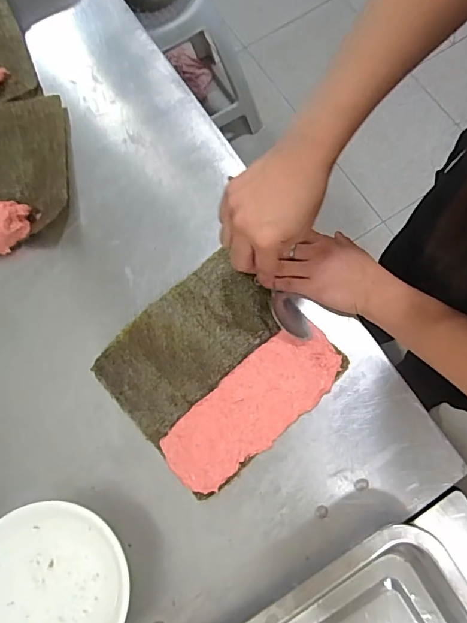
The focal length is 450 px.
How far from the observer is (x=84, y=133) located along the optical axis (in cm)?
56.2

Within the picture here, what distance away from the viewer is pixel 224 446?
0.431 meters

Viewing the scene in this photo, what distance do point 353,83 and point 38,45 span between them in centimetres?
45.0

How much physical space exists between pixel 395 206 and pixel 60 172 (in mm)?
1057

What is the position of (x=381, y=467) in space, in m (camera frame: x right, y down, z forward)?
(0.143, 0.148, 0.406)

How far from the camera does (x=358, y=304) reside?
431mm

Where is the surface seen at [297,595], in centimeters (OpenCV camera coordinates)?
(5.4, 22.9, 34.9)

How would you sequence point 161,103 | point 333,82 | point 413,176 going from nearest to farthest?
1. point 333,82
2. point 161,103
3. point 413,176

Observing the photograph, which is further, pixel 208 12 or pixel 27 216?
pixel 208 12

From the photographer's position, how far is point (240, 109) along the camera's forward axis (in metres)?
1.343

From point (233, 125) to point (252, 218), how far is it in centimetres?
114.4

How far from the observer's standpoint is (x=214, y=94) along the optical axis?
1.496 m

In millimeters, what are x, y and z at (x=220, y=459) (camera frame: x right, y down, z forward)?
(-9, 142, 428)

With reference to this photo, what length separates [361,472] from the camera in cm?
40.7

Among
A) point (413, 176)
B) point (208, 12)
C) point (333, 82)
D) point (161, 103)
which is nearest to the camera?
point (333, 82)

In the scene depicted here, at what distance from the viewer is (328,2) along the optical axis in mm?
1543

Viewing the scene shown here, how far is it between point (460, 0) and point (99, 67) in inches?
17.40

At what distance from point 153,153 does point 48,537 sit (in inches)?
16.43

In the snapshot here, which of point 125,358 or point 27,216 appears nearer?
point 125,358

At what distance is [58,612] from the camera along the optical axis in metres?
0.410

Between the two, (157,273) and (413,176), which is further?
(413,176)

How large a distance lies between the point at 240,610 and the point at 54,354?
1.012 feet

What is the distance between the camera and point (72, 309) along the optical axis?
49.6 cm
